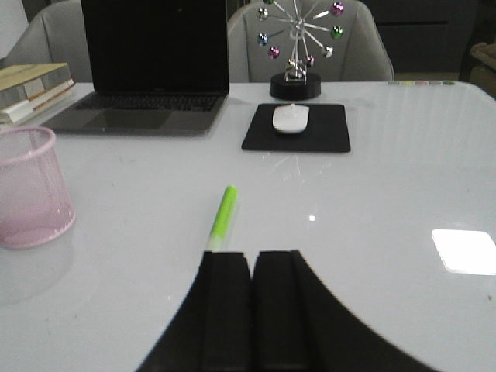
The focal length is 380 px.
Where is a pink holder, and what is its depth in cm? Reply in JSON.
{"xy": [36, 212], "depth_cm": 39.3}
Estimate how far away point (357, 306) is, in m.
0.317
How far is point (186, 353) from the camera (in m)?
0.066
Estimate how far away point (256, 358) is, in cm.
7.3
